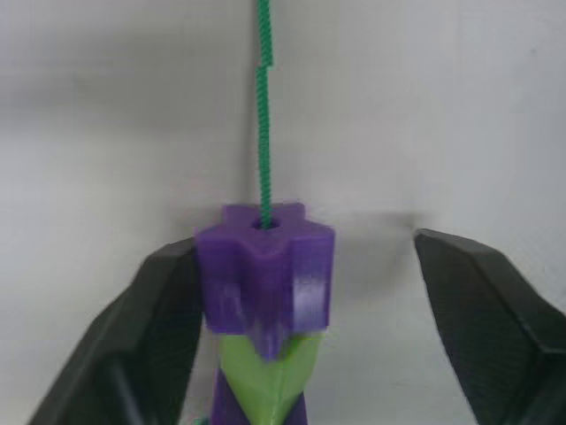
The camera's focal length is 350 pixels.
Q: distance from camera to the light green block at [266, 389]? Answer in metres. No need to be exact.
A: 0.09 m.
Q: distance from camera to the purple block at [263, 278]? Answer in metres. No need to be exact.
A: 0.08 m.
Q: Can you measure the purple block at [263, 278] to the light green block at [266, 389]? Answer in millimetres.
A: 36 mm.
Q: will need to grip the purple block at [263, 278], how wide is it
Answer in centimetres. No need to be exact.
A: 3 cm.
